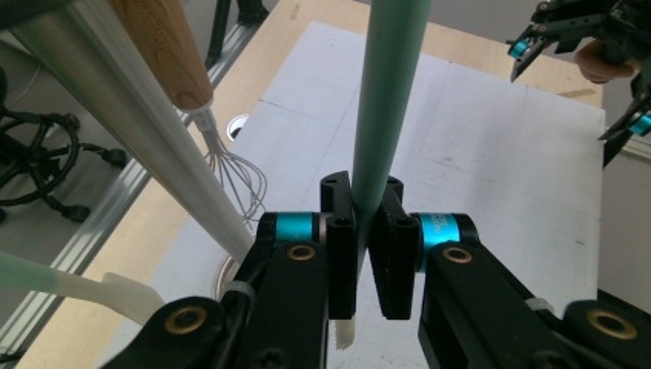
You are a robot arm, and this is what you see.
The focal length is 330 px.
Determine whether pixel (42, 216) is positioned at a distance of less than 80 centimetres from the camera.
No.
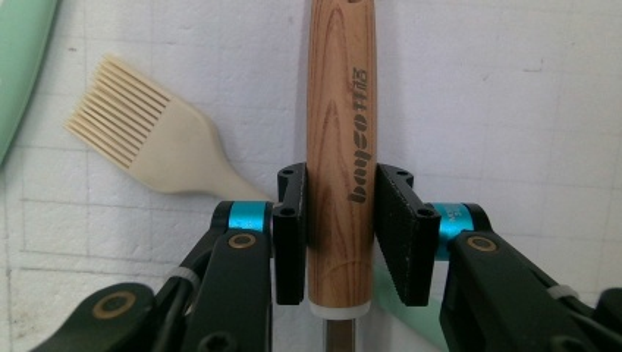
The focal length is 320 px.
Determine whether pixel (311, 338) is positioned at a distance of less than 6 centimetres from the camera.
No.
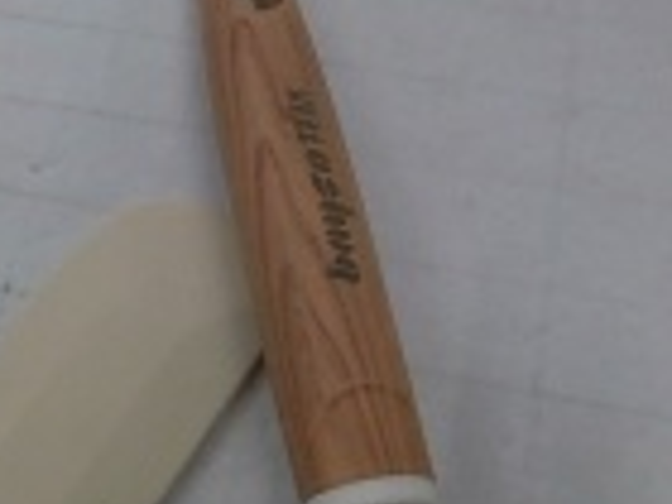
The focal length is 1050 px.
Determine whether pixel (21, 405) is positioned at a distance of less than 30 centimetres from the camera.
Yes.
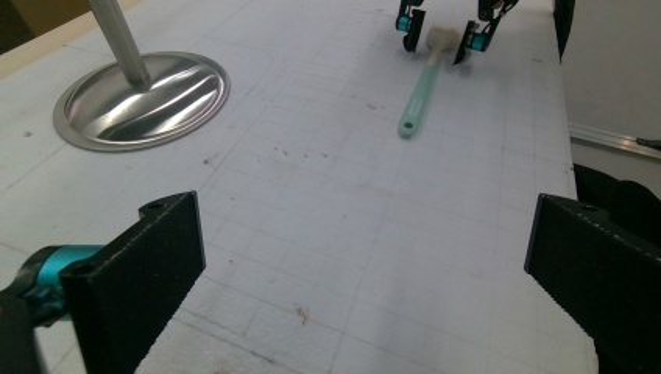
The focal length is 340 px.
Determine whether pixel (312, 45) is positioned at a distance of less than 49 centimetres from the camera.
Yes.
